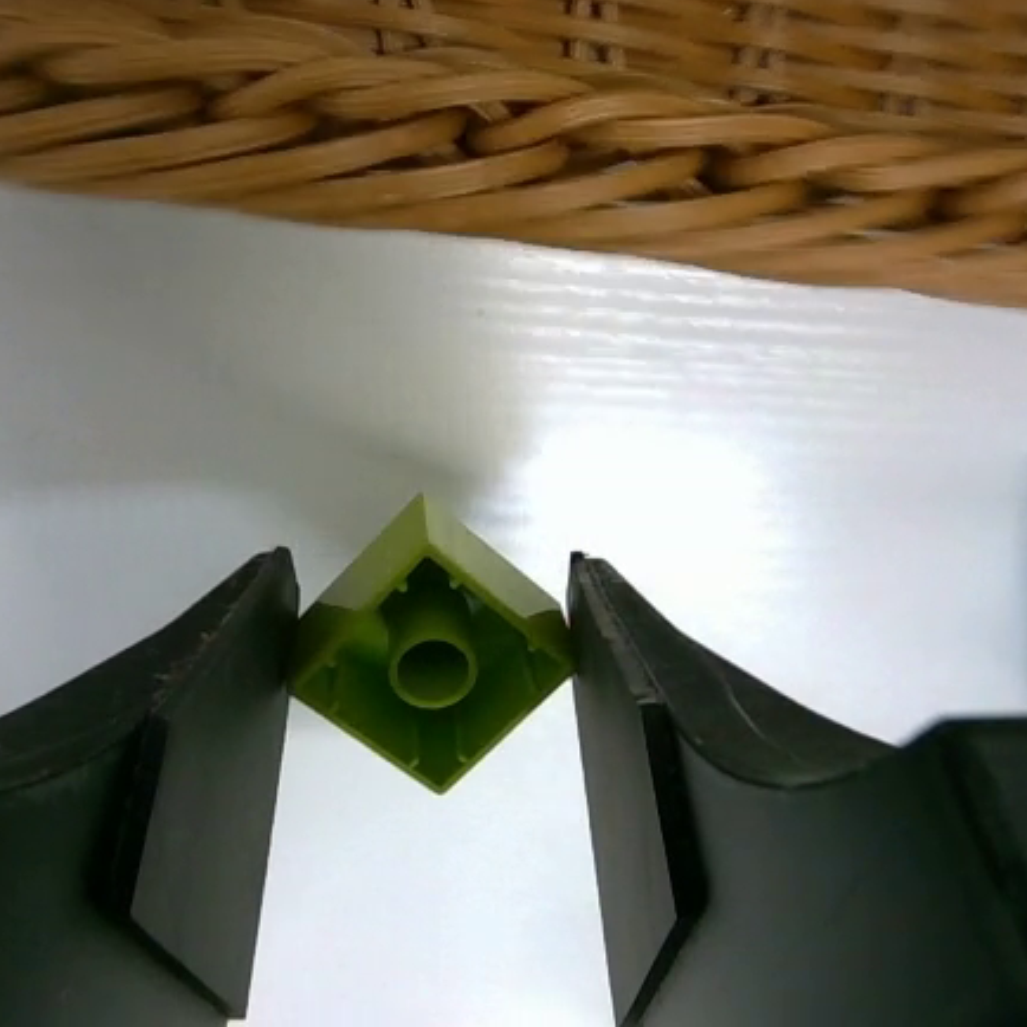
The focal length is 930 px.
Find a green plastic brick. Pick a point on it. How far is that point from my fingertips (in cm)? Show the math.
Where the fingertips would meet: at (433, 576), depth ≈ 14.9 cm
Green plastic brick: at (431, 647), depth ≈ 14.3 cm
Forward = object depth − fingertip depth = 14.3 − 14.9 = -0.6 cm
Right of the fingertips ≈ 0.0 cm
Down from the fingertips ≈ 1.0 cm
Total distance = √(forward² + right² + down²) = √((-0.6)² + 0.0² + 1.0²) = 1.2 cm
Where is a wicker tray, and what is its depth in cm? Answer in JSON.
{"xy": [947, 93], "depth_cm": 14.8}
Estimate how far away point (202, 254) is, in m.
0.149
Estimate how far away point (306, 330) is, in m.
0.156
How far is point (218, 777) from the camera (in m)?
0.101
